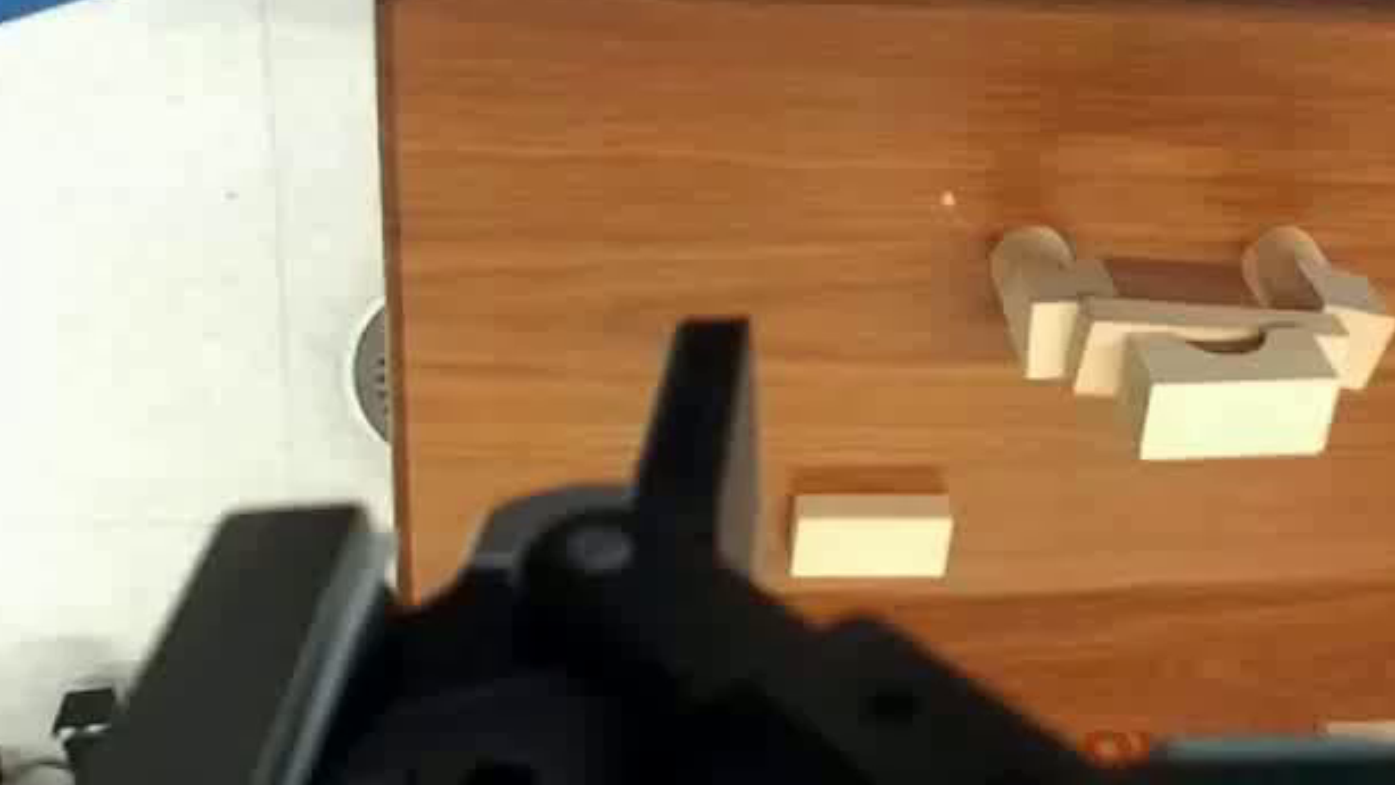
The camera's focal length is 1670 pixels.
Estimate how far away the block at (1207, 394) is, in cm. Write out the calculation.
Physical size ~ 7.3 cm
Edge pixels: (1120, 398), (1341, 390)
Size in pixels = sqrt((1341 - 1120)**2 + (398 - 390)**2) = 221 px
Distance from the camera = focal length * physical size / size in pixels = 1670 * 7.3 / 221 = 55.2 cm
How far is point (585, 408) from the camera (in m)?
0.63
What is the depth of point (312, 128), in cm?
139.5
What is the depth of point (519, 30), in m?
0.55
